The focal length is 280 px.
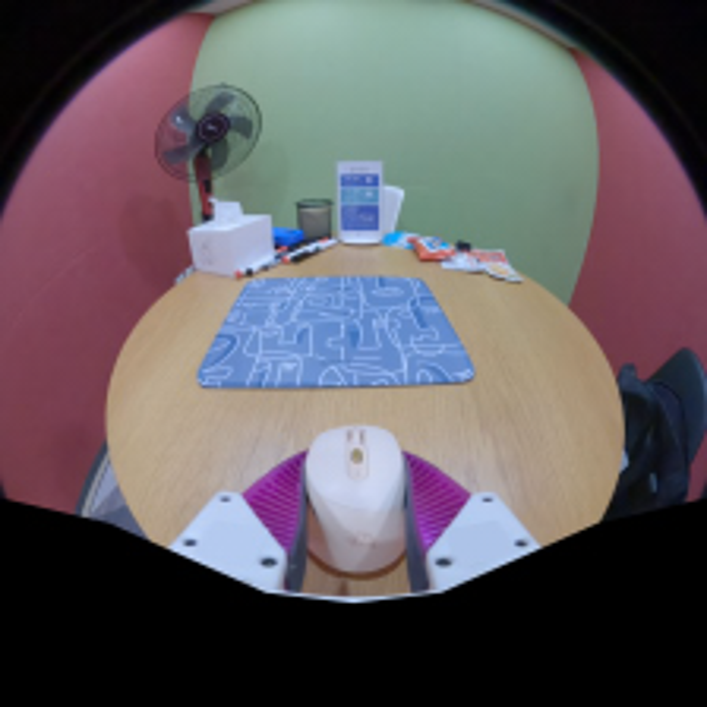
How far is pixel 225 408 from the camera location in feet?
0.77

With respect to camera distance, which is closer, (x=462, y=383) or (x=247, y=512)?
(x=247, y=512)

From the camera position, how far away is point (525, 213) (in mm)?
1115

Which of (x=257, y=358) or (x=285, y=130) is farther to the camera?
(x=285, y=130)

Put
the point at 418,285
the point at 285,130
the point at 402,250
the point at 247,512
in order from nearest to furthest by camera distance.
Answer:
the point at 247,512 → the point at 418,285 → the point at 402,250 → the point at 285,130

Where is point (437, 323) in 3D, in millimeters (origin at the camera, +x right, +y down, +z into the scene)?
(109, -38, 350)

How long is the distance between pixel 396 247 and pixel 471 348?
37.9 cm

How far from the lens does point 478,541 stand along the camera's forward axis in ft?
0.21

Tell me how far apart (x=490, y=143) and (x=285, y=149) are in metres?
1.02

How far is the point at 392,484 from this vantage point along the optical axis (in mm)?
112

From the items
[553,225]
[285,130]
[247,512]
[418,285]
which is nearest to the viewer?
[247,512]

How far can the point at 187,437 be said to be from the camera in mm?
205

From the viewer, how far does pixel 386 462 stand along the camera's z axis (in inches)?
4.81

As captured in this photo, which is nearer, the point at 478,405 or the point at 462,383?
the point at 478,405

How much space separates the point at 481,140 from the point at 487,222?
45.9 centimetres

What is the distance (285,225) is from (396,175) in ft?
2.09

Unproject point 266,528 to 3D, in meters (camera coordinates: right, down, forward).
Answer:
(-0.029, 0.058, 0.074)

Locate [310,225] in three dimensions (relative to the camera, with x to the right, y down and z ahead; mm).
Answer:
(-99, -292, 584)

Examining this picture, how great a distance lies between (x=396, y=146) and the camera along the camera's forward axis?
3.362 feet

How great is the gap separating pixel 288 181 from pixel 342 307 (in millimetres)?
1193

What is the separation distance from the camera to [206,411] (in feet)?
0.76

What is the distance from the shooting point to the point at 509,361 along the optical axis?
0.983ft

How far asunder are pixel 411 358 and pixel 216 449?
21.5 centimetres
